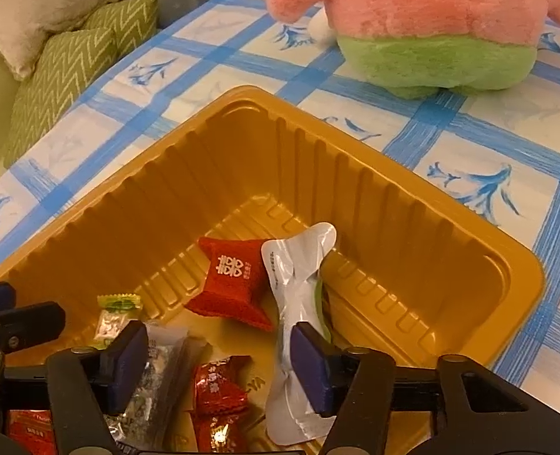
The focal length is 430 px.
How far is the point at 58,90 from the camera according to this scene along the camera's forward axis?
0.795 meters

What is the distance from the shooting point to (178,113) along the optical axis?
0.379 meters

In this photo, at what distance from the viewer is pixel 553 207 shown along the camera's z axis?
0.235 m

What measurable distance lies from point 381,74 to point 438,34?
0.191ft

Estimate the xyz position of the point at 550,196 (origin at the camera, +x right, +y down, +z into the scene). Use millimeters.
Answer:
(174, -19, 241)

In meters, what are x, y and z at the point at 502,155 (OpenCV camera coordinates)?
(0.152, -0.048, 0.268)

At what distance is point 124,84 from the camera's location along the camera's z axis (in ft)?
1.433

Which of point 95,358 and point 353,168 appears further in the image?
point 353,168

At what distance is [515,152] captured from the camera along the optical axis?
26.8cm

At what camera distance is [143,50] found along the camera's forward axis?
0.476 metres

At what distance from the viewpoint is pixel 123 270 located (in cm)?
26.3

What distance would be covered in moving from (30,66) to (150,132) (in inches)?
28.60

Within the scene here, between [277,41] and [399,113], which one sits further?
[277,41]

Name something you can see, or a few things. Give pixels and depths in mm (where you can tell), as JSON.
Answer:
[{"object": "golden plastic tray", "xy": [426, 196], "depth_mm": 189}, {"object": "clear-wrapped snack", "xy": [156, 378]}, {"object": "yellow-green candy", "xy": [117, 304], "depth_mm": 254}, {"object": "white-silver packet", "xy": [297, 290], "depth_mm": 221}, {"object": "red packet", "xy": [235, 281], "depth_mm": 227}]

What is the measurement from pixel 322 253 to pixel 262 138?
84mm

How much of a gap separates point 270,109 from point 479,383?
0.663 feet

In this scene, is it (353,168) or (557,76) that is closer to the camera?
(353,168)

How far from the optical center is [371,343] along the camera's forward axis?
219 millimetres
